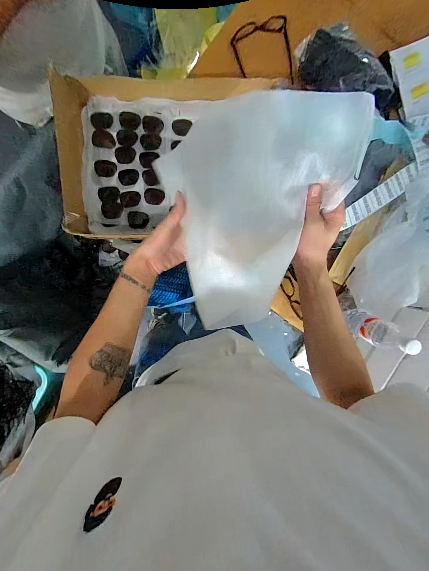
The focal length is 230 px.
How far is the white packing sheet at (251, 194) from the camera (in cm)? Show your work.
Edges: (259, 91), (257, 320)
Physical size ≈ 30.8 cm
Size in pixels = √((259 − 257)² + (320 − 91)²) = 229 px
Distance = focal length × physical size / size in pixels = 230 × 30.8 / 229 = 30.9 cm
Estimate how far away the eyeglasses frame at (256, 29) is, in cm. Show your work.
Edges: (235, 32), (292, 83)
Physical size ≈ 18.8 cm
Size in pixels = √((292 − 235)² + (83 − 32)²) = 76 px
Distance = focal length × physical size / size in pixels = 230 × 18.8 / 76 = 56.9 cm
